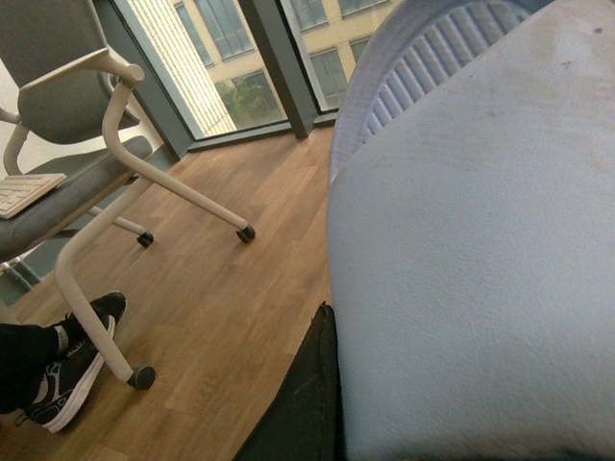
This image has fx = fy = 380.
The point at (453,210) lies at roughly 67mm from the camera.
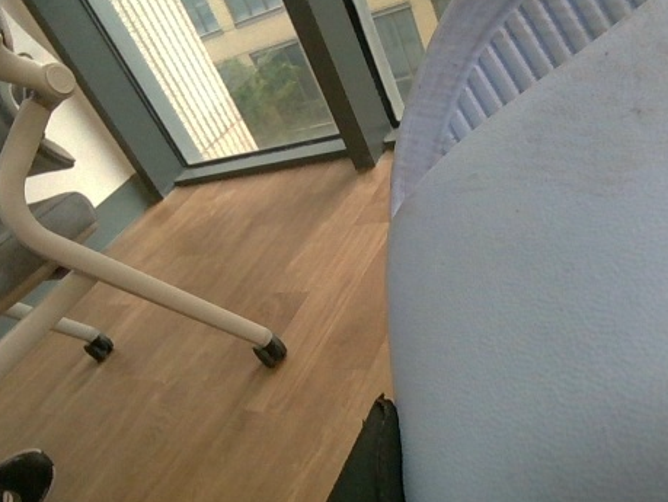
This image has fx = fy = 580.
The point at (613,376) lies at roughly 59mm from the camera.
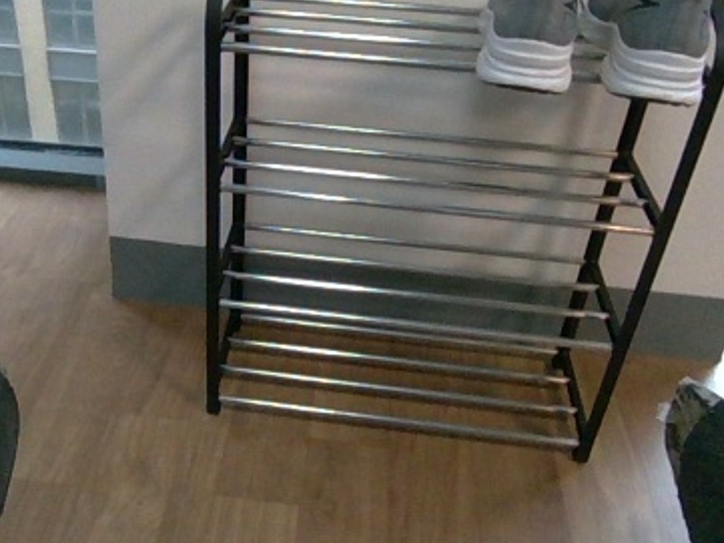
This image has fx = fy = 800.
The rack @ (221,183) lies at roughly 881mm from the camera.
